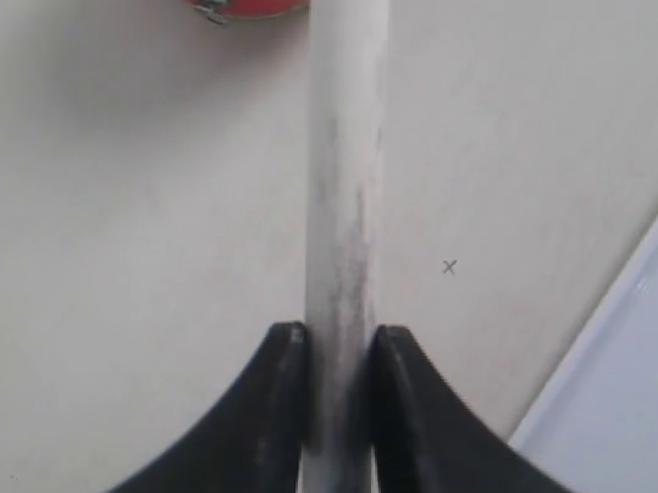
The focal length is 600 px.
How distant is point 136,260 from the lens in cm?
34.7

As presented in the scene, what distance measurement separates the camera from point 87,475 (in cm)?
34.2

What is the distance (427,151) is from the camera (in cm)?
33.1

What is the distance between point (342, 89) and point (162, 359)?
0.268m

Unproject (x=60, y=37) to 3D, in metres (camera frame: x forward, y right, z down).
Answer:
(0.362, -0.162, -0.127)

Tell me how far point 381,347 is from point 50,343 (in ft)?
0.975

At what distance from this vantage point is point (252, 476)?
0.069m

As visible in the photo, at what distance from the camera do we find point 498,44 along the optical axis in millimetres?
329

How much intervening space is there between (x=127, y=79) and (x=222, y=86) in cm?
5.8

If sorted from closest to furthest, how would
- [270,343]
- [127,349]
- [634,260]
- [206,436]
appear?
[206,436]
[270,343]
[634,260]
[127,349]

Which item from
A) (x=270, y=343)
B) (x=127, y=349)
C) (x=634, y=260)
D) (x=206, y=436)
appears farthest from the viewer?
(x=127, y=349)

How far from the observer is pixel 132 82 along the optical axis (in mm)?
354

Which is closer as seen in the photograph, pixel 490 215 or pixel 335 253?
pixel 335 253

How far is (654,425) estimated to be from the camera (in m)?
0.307

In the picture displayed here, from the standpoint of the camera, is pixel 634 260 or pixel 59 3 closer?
pixel 634 260

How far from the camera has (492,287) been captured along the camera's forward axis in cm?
32.2

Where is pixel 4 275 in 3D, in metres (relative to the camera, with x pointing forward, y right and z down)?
(0.356, -0.188, 0.016)

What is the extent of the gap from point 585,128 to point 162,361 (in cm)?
26.4

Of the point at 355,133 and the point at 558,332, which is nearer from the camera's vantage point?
the point at 355,133

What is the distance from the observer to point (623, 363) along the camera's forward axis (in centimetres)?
31.1

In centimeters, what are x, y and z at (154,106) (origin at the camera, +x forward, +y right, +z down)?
(35.2, -10.3, -8.2)

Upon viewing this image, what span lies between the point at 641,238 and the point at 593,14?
125 millimetres

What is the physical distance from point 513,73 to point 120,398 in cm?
28.2
